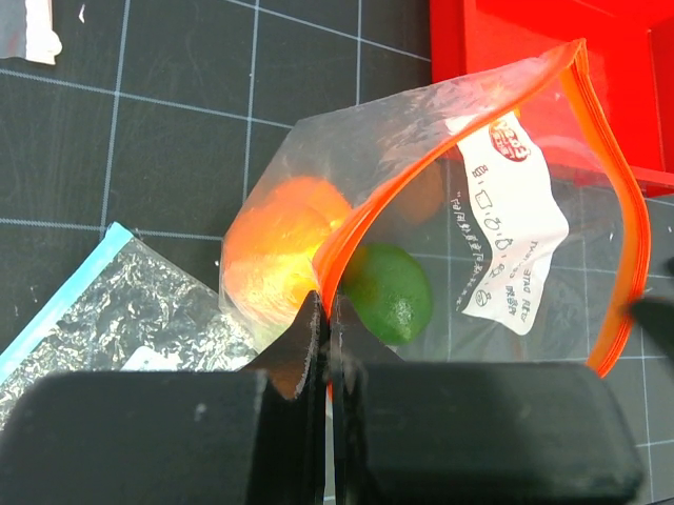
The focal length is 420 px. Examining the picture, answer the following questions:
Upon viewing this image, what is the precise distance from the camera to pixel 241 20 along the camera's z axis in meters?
0.37

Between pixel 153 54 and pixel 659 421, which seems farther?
pixel 659 421

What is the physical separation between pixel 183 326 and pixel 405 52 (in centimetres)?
35.1

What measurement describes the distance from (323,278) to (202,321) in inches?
9.14

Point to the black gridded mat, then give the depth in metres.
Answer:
(179,137), 0.334 metres

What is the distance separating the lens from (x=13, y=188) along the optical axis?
0.28 meters

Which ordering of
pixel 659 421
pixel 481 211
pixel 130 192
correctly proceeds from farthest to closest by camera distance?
1. pixel 659 421
2. pixel 130 192
3. pixel 481 211

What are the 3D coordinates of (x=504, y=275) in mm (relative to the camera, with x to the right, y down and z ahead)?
(82, 10, 202)

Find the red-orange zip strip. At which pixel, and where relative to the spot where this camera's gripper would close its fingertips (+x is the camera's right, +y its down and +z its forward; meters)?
(363, 210), offset (0.011, -0.031, -0.031)

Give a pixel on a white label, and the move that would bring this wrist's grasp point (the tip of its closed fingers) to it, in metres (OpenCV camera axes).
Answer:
(511,221), offset (0.084, -0.034, 0.042)

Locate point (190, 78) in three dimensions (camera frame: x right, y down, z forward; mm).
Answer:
(-123, -147, 342)

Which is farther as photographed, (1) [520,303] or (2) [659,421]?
(2) [659,421]

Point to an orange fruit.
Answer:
[279,247]

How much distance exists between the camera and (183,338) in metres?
0.32

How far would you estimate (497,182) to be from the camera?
17.9 centimetres

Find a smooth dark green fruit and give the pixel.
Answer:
[388, 293]

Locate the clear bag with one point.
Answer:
(337, 147)

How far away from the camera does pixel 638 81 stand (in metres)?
0.59

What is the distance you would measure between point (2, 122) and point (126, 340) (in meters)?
0.18

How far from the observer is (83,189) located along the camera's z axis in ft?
0.99

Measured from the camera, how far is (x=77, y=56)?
310mm

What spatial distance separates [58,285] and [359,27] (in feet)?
1.17

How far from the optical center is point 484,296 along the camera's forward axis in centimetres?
20.6
